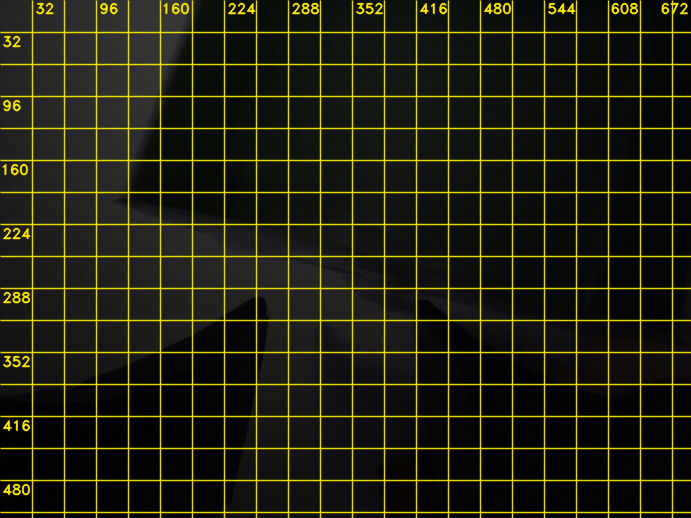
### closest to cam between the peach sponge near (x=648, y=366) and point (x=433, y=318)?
Point (x=433, y=318) sits closer.

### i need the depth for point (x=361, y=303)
That's 19.0 cm.

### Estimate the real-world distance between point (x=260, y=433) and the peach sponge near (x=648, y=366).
Best guess: 16.0 cm.

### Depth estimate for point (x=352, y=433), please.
Around 18.0 cm.

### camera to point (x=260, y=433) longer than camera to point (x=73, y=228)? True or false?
false

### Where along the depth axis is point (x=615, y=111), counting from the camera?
That's 19.1 cm.

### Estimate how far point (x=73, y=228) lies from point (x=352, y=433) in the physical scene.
It's about 17.5 cm.

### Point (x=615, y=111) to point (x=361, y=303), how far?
Best guess: 14.5 cm.

